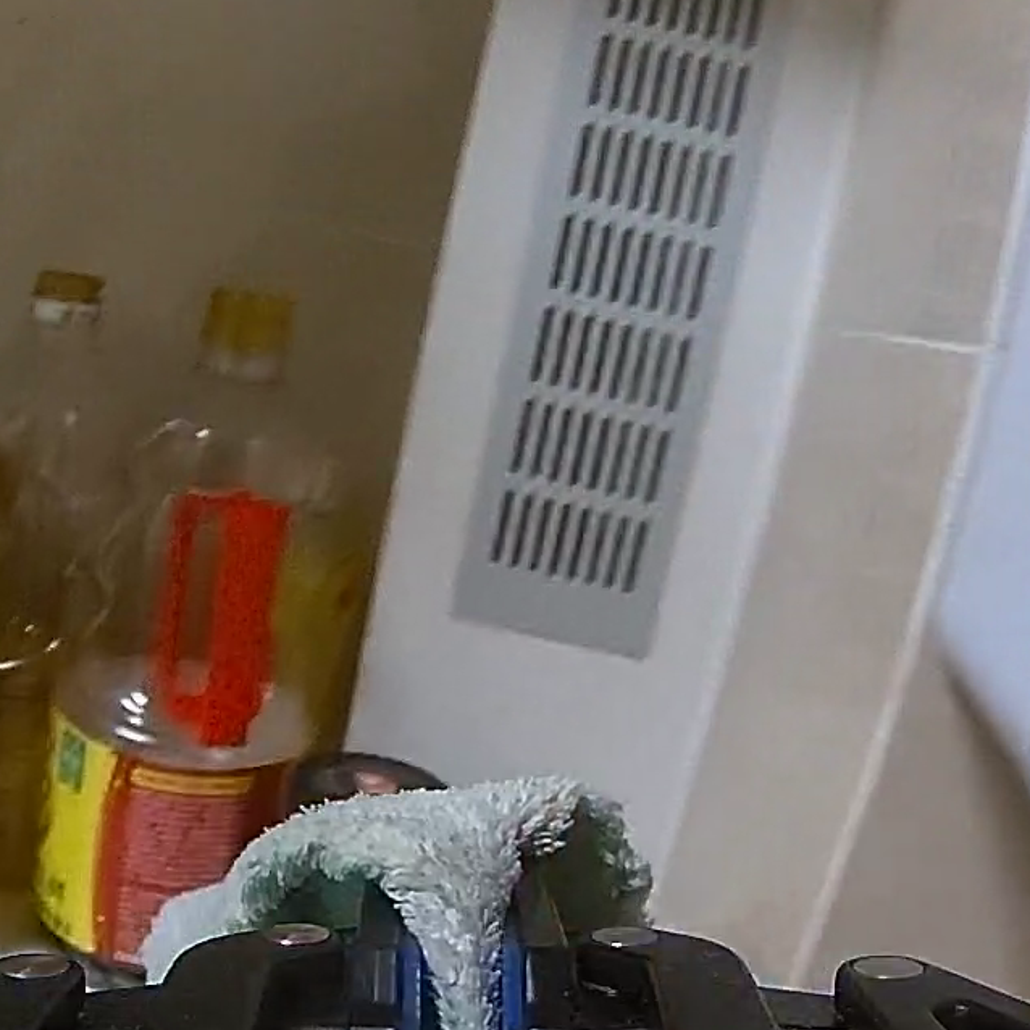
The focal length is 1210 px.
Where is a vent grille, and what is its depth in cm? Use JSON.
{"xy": [646, 192], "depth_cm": 43.9}
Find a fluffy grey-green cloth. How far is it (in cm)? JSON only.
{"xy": [449, 856], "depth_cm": 11.8}
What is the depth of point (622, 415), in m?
0.461
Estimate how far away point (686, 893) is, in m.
0.432
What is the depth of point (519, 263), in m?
0.452
